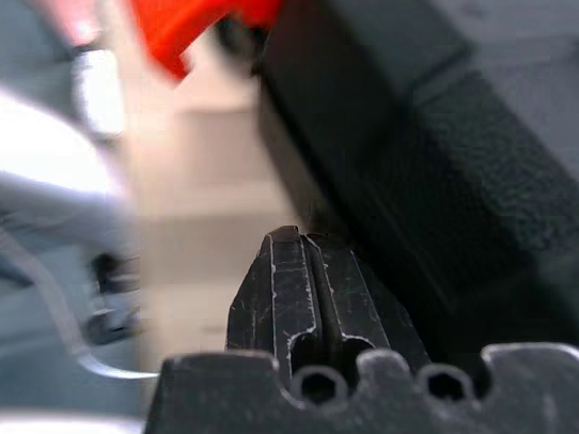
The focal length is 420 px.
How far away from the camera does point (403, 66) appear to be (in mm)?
76

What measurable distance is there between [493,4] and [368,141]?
3.4cm

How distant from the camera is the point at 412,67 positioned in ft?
0.249

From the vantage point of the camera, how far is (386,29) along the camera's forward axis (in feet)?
0.256

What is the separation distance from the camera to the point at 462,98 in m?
0.073

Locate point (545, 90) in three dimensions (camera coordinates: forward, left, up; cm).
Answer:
(7.5, -4.4, 2.2)

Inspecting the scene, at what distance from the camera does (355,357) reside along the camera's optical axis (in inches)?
2.44

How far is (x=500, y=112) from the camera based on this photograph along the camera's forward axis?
7.2cm

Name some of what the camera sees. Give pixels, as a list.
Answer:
- latch [202,8]

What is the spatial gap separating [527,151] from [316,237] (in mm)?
40

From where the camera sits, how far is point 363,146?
0.084 m

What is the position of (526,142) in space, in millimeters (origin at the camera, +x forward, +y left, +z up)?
(71, -39, 12)

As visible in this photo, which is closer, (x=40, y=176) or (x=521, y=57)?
(x=521, y=57)

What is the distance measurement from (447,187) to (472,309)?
0.021 meters

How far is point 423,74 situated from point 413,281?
3.6cm

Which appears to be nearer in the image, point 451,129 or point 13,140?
point 451,129

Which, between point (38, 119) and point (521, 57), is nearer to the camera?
point (521, 57)

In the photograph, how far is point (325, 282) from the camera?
0.073 metres
